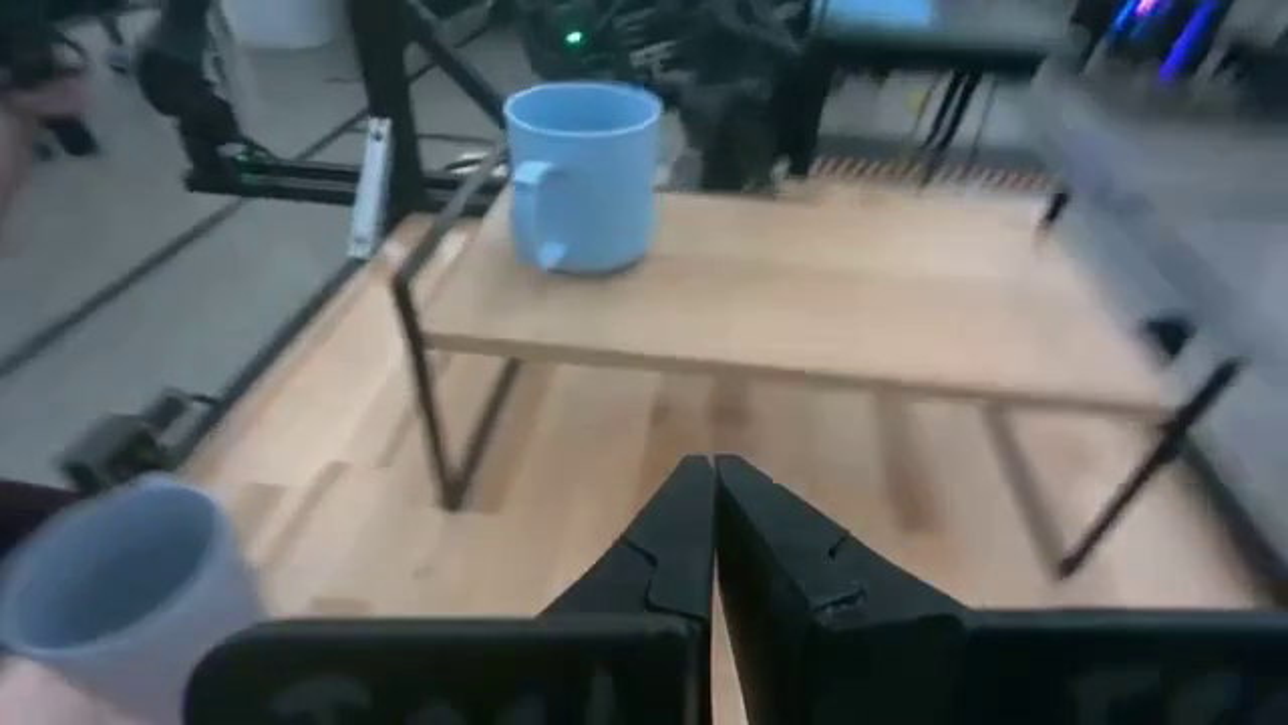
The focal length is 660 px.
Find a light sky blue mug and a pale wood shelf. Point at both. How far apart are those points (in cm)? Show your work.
Light sky blue mug: at (584, 180), depth: about 33.4 cm
Pale wood shelf: at (846, 303), depth: about 37.5 cm
Difference in the image plane: about 15.8 cm
Depth difference = 37.5 - 33.4 = 4.1 cm
Distance = sqrt(difference in the image plane^2 + depth difference^2) = sqrt(15.8^2 + 4.1^2) = 16.3 cm
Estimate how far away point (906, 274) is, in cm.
40.2
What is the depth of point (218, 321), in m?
1.816
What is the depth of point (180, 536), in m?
0.341
